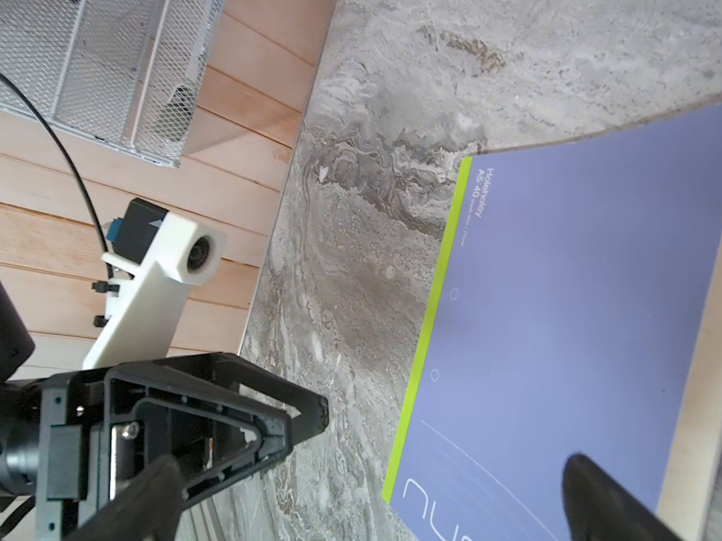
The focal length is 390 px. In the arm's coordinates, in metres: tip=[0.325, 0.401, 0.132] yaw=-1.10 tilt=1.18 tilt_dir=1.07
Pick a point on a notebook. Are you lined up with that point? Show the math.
Notebook: pixel (605, 237)
Going straight down, the gripper lands at: (613, 465)
Gap right in the image ~ 0.017 m (measured parallel to the ground, though from here the point appears left of the landing spot)
Gap up in the image ~ 0.090 m
Image right, in the arm's axes = (cos(yaw), sin(yaw)) = (cos(-1.10), sin(-1.10)) = (0.454, -0.891)
Image up, in the arm's axes = (-sin(yaw), cos(yaw)) = (0.891, 0.454)
Move = gap right * image right + gap up * image up = 0.017 * (0.454, -0.891) + 0.090 * (0.891, 0.454) = (0.088, 0.026) m
Goal = tip + move = (0.325, 0.401) + (0.088, 0.026) = (0.413, 0.427) m
Distance to move = sqrt(0.088**2 + 0.026**2) = 0.092 m
Lined up (within 0.02 m)? 0.092 >= 0.02, so no
